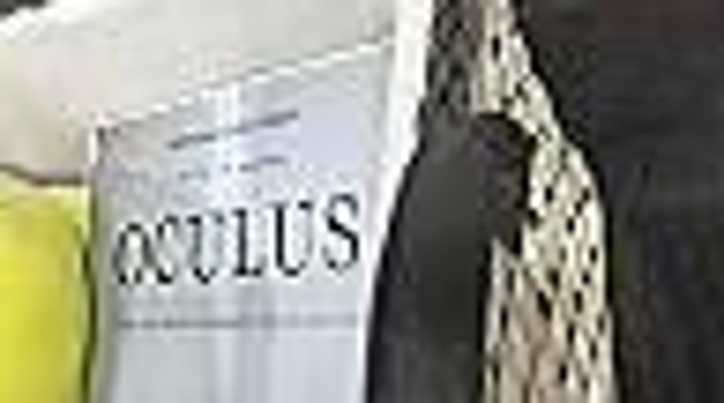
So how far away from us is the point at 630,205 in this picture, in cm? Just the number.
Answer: 69.9
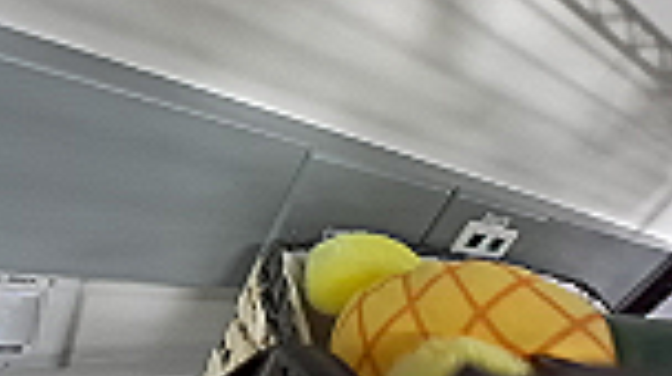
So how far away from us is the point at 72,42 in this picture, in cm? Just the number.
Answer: 20.8
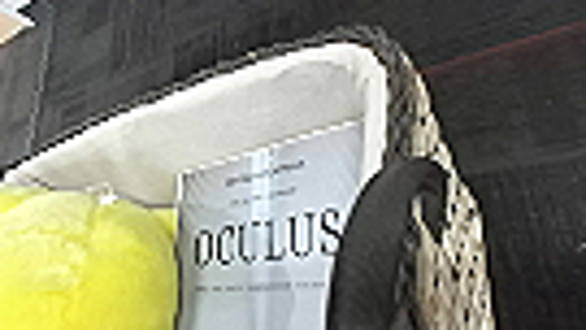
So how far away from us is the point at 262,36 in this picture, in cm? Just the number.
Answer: 112.2
